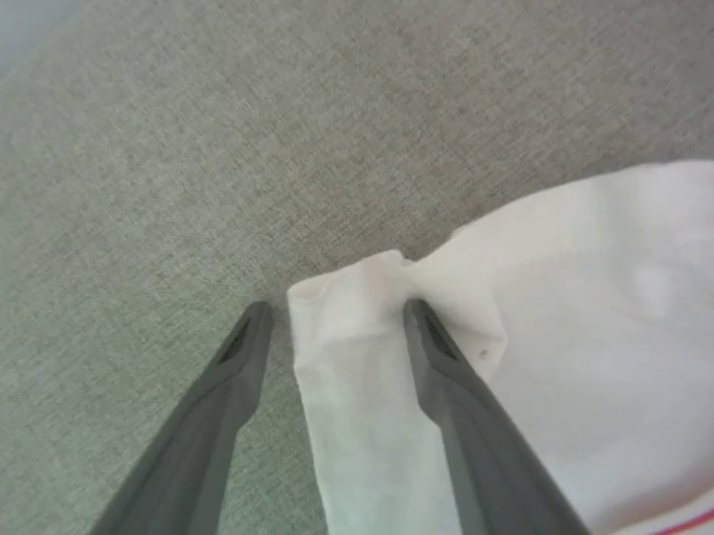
quick q: point (651, 171) farther from cam than point (22, 251)? Return a boolean.
false
Distance of point (76, 200) from the lens, in cm?
about 11.3 centimetres
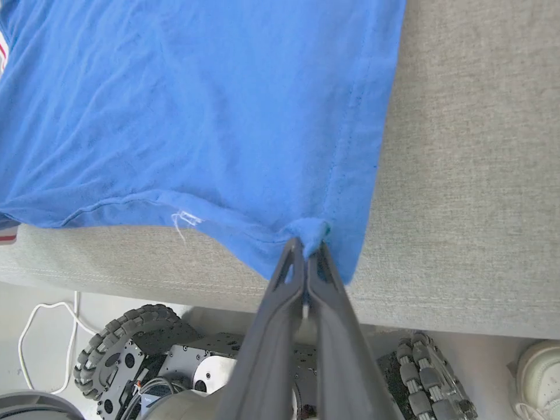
quick q: point (233, 300) farther from cam than point (522, 276)? Return a boolean.
true
Distance of point (498, 123) from the lens, in cm?
about 12.5 centimetres
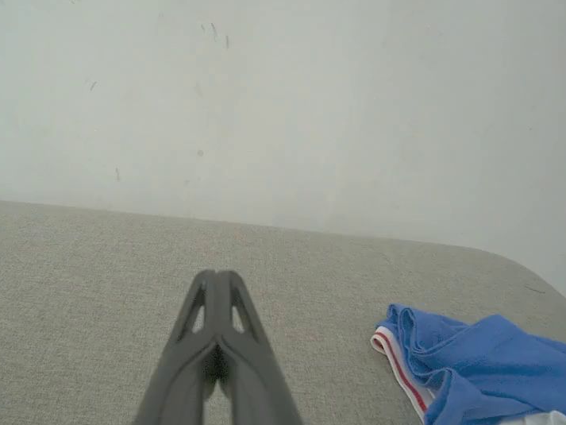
quick q: point (294, 326) farther from cam than point (487, 148)? Return a boolean.
false
Distance of point (425, 395) from the lens, in cm?
about 26.5 centimetres
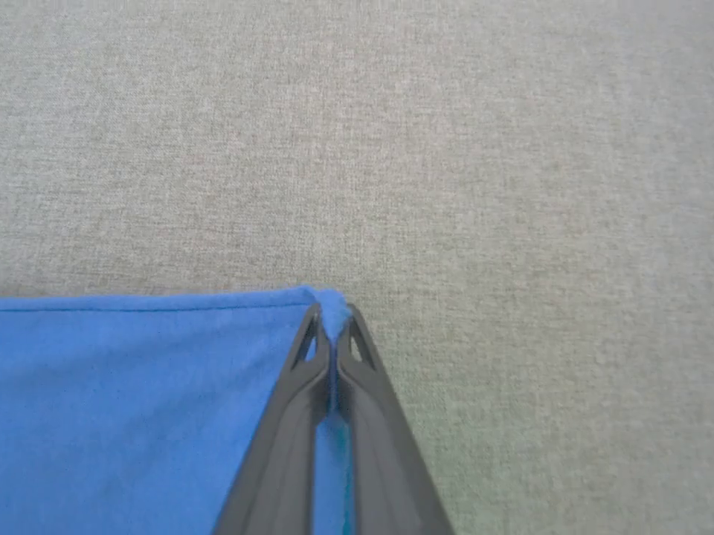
quick q: point (651, 212) farther from cam than point (460, 498)? Return a boolean.
true
Distance of point (510, 371) from the lens, in cm?
about 14.0 centimetres
